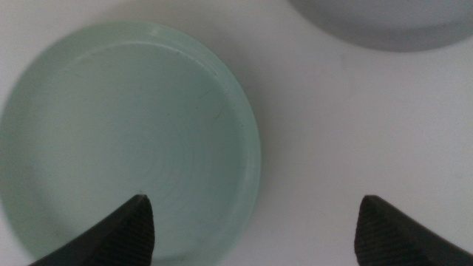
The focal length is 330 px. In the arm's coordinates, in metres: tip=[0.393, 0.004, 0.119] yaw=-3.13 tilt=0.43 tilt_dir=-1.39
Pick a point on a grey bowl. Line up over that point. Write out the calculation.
Grey bowl: at (384, 21)
Spot straight below the gripper: (257, 193)
Offset right in the picture ≈ 0.087 m
Offset up in the picture ≈ 0.117 m
Picture right, in the arm's axes = (cos(yaw), sin(yaw)) = (cos(-3.13), sin(-3.13)) = (-1.000, -0.012)
Picture up, in the arm's axes = (-sin(yaw), cos(yaw)) = (0.012, -1.000)
Move = offset right × picture right + offset up × picture up = 0.087 × (-1.000, -0.012) + 0.117 × (0.012, -1.000) = (-0.086, -0.118) m
Target = tip + move = (0.393, 0.004) + (-0.086, -0.118) = (0.307, -0.114) m
Distance to move = √((-0.086)² + (-0.118)²) = 0.146 m
Lined up before moving (within 0.02 m)? 0.146 ≥ 0.02, so no
